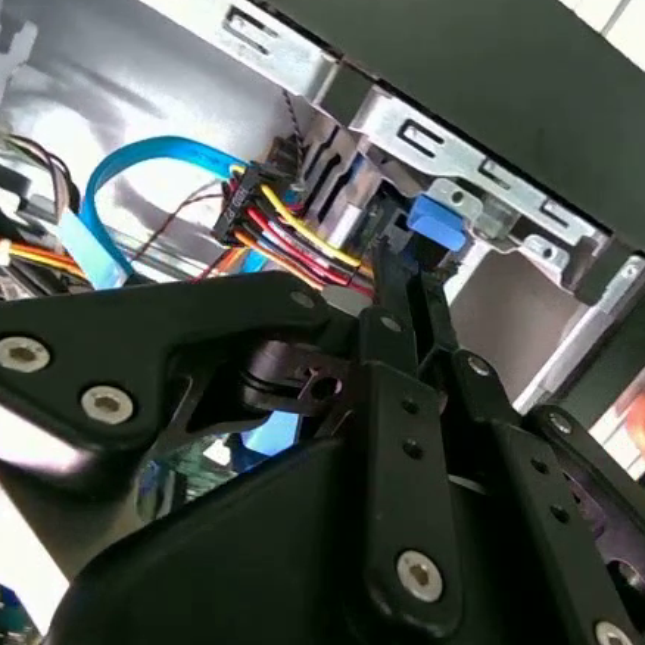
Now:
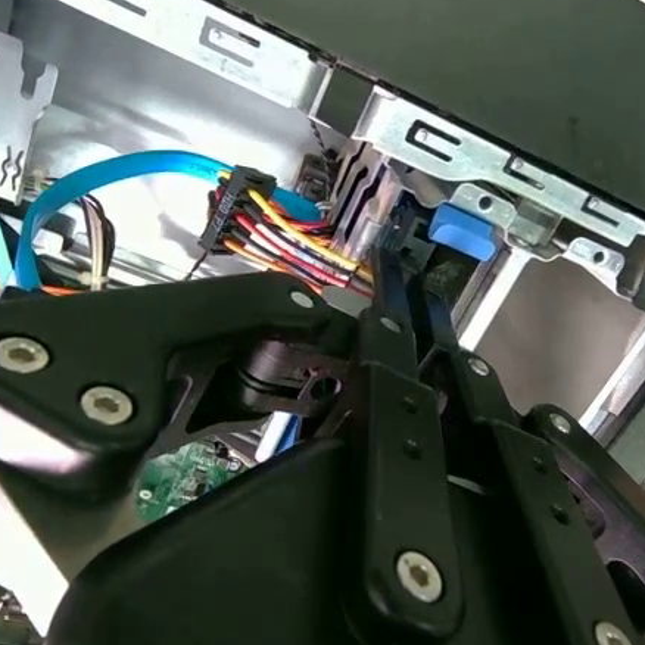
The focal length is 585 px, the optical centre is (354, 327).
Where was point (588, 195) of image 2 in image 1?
[546, 197]
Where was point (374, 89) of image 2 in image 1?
[373, 86]
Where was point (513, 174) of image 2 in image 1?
[485, 174]
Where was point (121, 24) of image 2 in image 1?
[150, 1]
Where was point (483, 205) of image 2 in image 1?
[455, 199]
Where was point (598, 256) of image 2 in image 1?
[547, 252]
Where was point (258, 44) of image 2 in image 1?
[276, 36]
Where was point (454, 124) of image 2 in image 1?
[440, 125]
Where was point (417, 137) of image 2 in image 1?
[407, 134]
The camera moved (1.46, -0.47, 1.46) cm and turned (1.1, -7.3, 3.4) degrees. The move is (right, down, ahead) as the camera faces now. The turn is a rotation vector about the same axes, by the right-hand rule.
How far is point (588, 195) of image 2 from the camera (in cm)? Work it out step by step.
Match in image 1: (546, 197)
Lens distortion: small
Corrected for the turn = (546, 197) rotated by (-1.1, 7.3, -3.4) degrees = (623, 188)
Shift in x = 623 − 588 = 35 px
Pixels from centre = 623 − 354 = 269 px
Depth = (focal length × move right − pixels from centre × move ahead) / shift = (585 × 1.46 − 269 × 1.46) / 35 = (854.1 − 392.74) / 35 = 461.36 / 35 = 13.2 cm
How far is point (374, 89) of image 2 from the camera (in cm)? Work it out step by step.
Match in image 1: (373, 86)
Lens distortion: small
Corrected for the turn = (373, 86) rotated by (-1.1, 7.3, -3.4) degrees = (434, 94)
Shift in x = 434 − 374 = 60 px
Pixels from centre = 434 − 354 = 80 px
Depth = (focal length × move right − pixels from centre × move ahead) / shift = (585 × 1.46 − 80 × 1.46) / 60 = (854.1 − 116.8) / 60 = 737.3 / 60 = 12.3 cm
